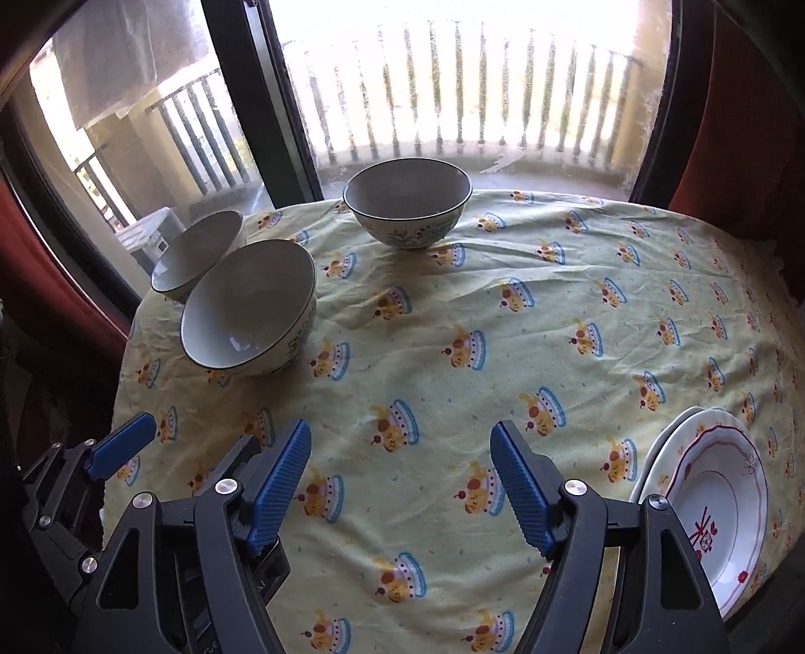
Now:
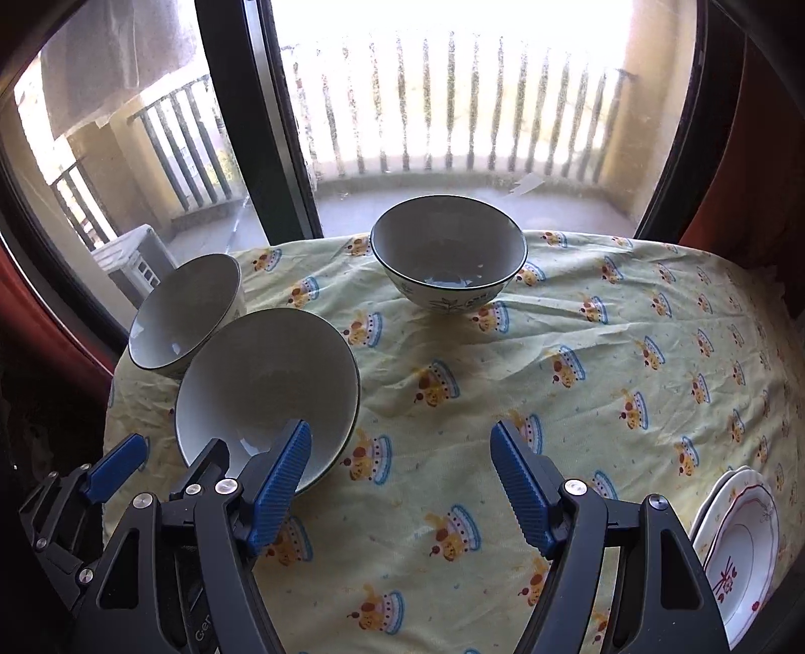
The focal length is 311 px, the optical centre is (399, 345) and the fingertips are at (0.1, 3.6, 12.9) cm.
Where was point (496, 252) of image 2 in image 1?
[446, 194]
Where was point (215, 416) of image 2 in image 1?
[212, 323]
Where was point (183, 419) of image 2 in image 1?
[188, 331]
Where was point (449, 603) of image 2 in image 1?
[386, 495]
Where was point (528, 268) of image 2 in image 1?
[490, 218]
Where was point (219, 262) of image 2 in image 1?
[226, 217]
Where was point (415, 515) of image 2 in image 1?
[362, 406]
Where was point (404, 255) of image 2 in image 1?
[370, 201]
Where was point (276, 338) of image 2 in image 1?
[265, 263]
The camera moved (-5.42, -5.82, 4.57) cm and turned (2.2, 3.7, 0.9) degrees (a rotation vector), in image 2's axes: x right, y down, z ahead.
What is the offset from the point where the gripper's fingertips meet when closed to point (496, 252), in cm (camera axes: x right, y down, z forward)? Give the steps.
Match in image 1: (446, 194)
Lens distortion: small
Without the rotation = (446, 194) rotated by (-2.2, -3.7, -0.9) degrees = (423, 209)
Parallax in x = 423 - 496 = -73 px
Pixels from centre = 423 - 399 = 24 px
Depth = (focal length * move right - pixels from centre * move ahead) / parallax = (311 * (-5.42) - 24 * 4.57) / (-73) = (-1685.62 - 109.68) / (-73) = -1795.3 / (-73) = 24.6 cm
Right of the camera ≈ 8.3 cm
Down from the camera ≈ -7.9 cm
Offset = (right, down, depth) - fingertips = (8.3, -7.9, 24.6) - (0.1, 3.6, 12.9) = (8.2, -11.5, 11.7) cm
Would closing now pinch that exact spot? no
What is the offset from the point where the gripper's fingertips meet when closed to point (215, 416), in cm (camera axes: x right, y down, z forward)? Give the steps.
Match in image 1: (212, 323)
Lens distortion: too large to triangulate
Estimated depth ≈ 18.3 cm
Right of the camera ≈ -12.8 cm
Down from the camera ≈ 4.9 cm
Offset = (right, down, depth) - fingertips = (-12.8, 4.9, 18.3) - (0.1, 3.6, 12.9) = (-12.9, 1.3, 5.4) cm
Would closing now pinch that exact spot? no
